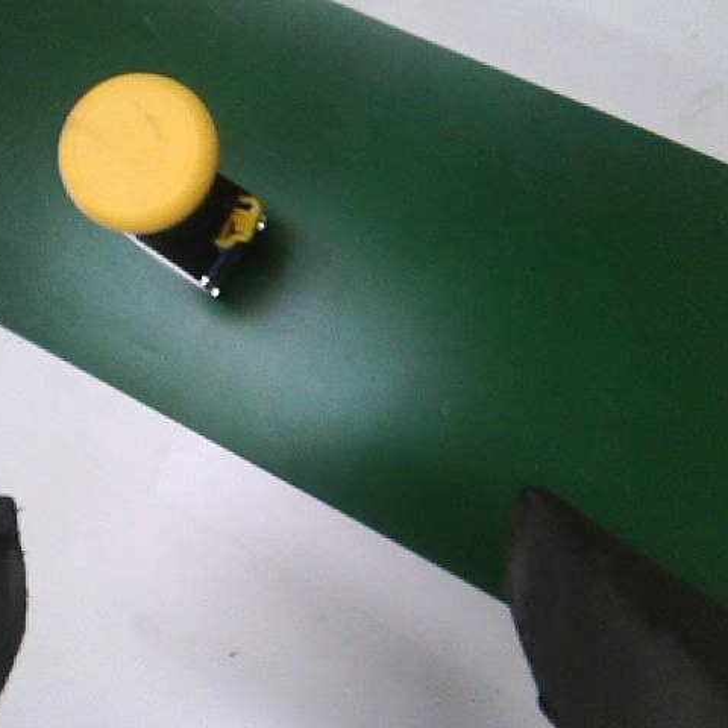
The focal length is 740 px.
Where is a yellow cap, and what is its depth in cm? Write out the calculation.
Pixel: (138, 140)
Endpoints: (138, 73), (138, 232)
Apparent span = 232 - 73 = 159 px
True span ~ 3.1 cm
Depth = focal length * true span / apparent span = 740 * 3.1 / 159 = 14.4 cm
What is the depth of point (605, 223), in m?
0.231
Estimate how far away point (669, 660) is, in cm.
7.5
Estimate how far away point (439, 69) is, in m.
0.243
